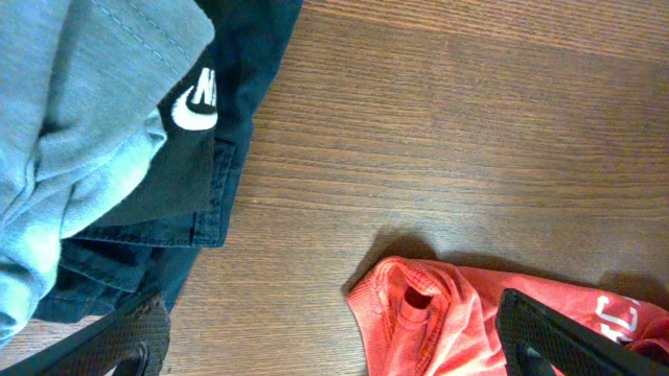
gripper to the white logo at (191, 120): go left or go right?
For alignment with the white logo at (191, 120), the direction of travel is left.

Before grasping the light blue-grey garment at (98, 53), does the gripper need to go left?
yes

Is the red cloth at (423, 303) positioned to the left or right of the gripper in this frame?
To reach the red cloth at (423, 303), the hand has to go right.

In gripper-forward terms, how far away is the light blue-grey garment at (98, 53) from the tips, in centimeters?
Moving straight along its axis, the tool tip reaches the level of the light blue-grey garment at (98, 53) after 2.4 cm.

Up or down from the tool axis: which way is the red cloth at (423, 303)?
In the tool frame, pointing straight at the red cloth at (423, 303) requires the gripper to move down.

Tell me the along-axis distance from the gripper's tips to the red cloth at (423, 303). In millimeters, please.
The approach depth from the fingertips to the red cloth at (423, 303) is about 76 mm.

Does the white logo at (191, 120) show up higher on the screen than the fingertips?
Yes.

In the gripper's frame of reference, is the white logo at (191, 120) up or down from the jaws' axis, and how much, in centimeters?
The gripper's vertical error to the white logo at (191, 120), expressed in its own frame, is 3.8 cm up.

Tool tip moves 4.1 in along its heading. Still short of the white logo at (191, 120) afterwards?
no

